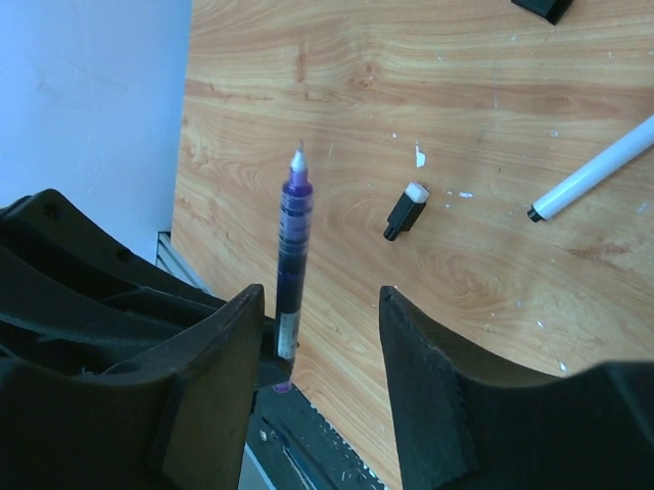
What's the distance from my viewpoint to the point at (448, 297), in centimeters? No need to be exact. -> Along the camera's viewing axis, the point at (448, 297) is 24 cm out.
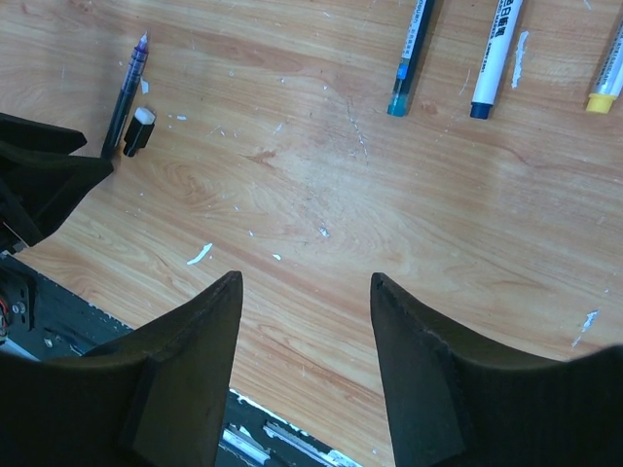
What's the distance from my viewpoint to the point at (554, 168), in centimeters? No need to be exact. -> Along the camera's viewing axis, the point at (554, 168) is 19 cm out.
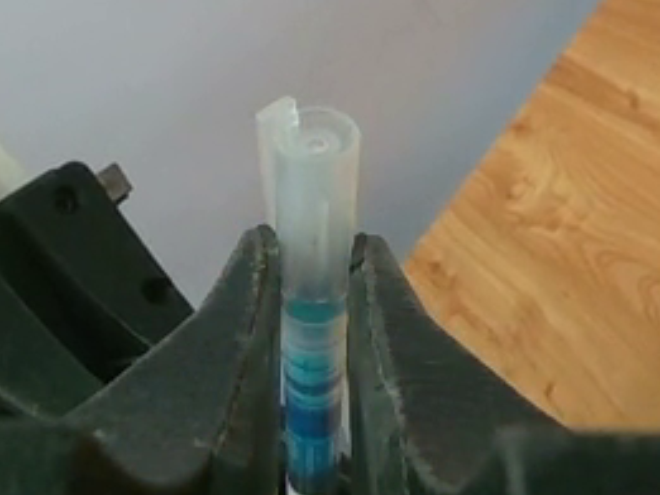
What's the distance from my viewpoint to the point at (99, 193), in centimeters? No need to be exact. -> Along the camera's viewing axis, the point at (99, 193) is 24 cm out.
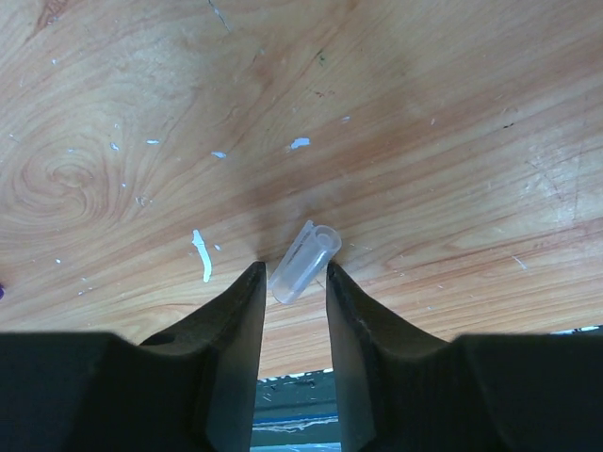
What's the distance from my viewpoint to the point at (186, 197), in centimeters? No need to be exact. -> Along the camera's viewing axis, the point at (186, 197) is 13 cm out.
